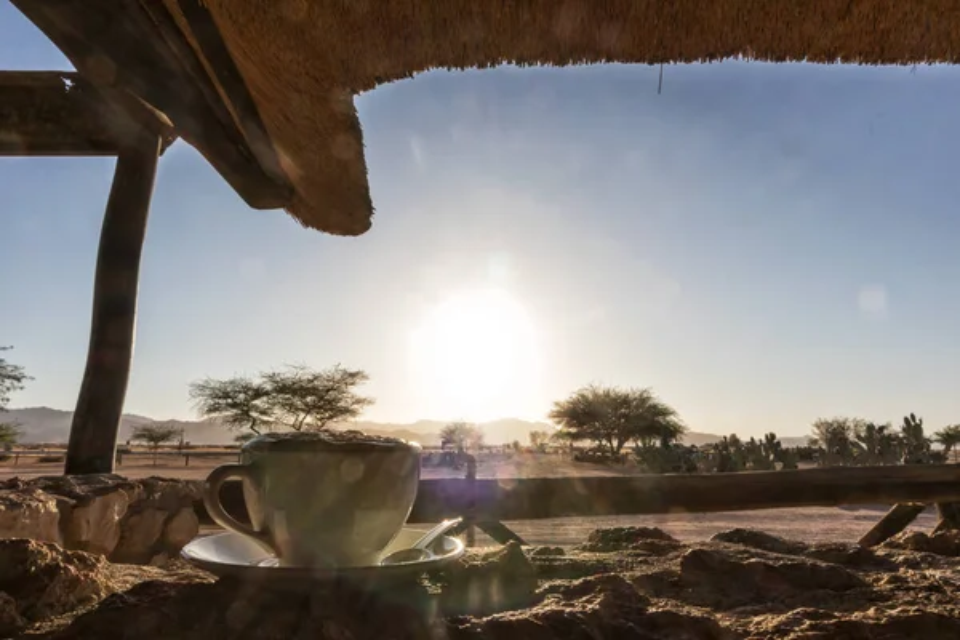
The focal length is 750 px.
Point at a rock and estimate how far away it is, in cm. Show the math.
Location: (759, 578)
Edges: (680, 575), (866, 583)
Apparent size = √((866 − 680)² + (583 − 575)²) = 186 px
True size ≈ 11.7 cm
Distance from the camera = focal length × true size / apparent size = 750 × 11.7 / 186 = 47.2 cm
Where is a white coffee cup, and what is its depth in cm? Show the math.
Location: (320, 495)
Edges: (204, 500), (415, 492)
Apparent size = √((415 − 204)² + (500 − 492)²) = 211 px
True size ≈ 11.1 cm
Distance from the camera = focal length × true size / apparent size = 750 × 11.1 / 211 = 39.5 cm
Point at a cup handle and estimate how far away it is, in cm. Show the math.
Location: (218, 506)
Edges: (213, 471), (274, 551)
Apparent size = √((274 − 213)² + (551 − 471)²) = 101 px
True size ≈ 5.6 cm
Distance from the camera = focal length × true size / apparent size = 750 × 5.6 / 101 = 41.6 cm
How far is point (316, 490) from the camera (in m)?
0.388
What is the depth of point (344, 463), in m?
0.383
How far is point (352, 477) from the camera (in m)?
0.385
